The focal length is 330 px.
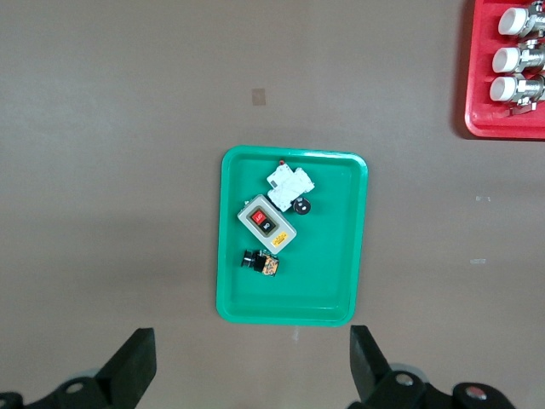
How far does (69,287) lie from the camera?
0.624 meters

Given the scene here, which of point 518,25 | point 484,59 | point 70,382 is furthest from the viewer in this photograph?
point 484,59

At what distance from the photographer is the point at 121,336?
0.643 meters

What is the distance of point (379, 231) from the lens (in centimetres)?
64.2

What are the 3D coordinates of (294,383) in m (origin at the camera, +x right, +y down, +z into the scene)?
(0.039, 0.363, 0.678)

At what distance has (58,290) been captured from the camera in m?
0.623

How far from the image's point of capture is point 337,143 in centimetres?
61.2

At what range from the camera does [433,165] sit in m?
0.629

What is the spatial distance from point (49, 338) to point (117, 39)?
1.883ft

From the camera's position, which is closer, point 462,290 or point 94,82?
point 94,82

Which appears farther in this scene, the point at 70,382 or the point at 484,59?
the point at 484,59

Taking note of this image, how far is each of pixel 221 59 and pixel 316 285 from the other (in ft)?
1.491

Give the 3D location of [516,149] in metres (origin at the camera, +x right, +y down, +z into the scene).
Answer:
(0.468, -0.114, 0.634)

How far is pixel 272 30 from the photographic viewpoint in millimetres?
575

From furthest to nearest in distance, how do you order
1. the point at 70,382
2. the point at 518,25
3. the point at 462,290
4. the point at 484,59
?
1. the point at 462,290
2. the point at 484,59
3. the point at 518,25
4. the point at 70,382

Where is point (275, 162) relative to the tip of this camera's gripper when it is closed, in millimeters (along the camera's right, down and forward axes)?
(11, -146, 441)

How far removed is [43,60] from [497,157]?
848mm

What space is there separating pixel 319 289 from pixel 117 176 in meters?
0.436

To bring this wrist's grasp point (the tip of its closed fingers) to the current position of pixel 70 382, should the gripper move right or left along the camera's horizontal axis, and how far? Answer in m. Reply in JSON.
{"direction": "left", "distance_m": 0.056}

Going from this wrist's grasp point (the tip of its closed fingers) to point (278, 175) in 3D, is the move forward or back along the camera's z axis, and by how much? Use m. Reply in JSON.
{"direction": "forward", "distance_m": 0.417}

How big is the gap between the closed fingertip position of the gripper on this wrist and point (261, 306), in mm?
498

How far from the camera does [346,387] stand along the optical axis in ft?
2.249

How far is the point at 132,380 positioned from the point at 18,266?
0.648 meters

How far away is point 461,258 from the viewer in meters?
0.660

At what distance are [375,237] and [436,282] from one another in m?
0.163

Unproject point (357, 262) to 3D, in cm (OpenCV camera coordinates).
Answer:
(15.4, 10.1, 61.8)

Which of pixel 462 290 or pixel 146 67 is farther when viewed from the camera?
pixel 462 290
